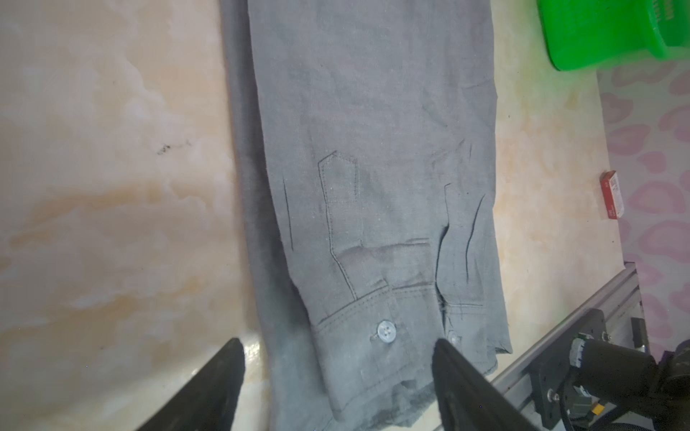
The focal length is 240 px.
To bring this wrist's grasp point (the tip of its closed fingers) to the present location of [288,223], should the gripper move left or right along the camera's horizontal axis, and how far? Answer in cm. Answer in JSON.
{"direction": "left", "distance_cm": 2.8}

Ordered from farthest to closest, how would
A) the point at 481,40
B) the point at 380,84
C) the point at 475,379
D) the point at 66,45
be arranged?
the point at 481,40
the point at 380,84
the point at 66,45
the point at 475,379

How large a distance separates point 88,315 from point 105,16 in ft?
0.46

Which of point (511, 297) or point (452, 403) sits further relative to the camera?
point (511, 297)

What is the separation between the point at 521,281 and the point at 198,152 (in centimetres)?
35.0

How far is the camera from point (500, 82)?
0.29m

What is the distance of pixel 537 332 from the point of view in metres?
0.29

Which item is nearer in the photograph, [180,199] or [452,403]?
[452,403]

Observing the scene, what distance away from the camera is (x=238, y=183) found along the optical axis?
0.482 feet

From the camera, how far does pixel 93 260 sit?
11.6cm

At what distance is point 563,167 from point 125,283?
512mm

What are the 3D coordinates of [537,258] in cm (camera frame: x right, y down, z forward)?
(25.5, 5.1, 30.5)

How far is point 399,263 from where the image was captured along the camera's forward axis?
16.8 cm

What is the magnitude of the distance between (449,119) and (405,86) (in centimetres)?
5.7

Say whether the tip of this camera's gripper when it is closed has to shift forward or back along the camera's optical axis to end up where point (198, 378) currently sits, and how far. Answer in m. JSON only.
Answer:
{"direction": "back", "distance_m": 0.021}

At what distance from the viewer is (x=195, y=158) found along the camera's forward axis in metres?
0.14

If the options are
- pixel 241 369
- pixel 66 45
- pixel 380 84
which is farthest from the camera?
pixel 380 84

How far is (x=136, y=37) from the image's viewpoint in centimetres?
13.0

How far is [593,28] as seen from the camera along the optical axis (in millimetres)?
303

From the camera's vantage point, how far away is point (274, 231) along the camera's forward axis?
0.499 feet

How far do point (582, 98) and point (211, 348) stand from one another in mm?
607

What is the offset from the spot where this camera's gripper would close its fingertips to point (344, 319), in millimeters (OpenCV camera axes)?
(5, 6, 47)

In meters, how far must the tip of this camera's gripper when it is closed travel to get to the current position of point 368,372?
0.06

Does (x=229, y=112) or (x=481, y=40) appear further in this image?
(x=481, y=40)

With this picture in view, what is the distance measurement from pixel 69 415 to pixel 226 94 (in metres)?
0.17

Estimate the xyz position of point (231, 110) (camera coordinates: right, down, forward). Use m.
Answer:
(-0.063, -0.060, 0.147)

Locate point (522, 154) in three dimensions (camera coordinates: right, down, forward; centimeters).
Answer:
(23.7, -7.3, 30.5)
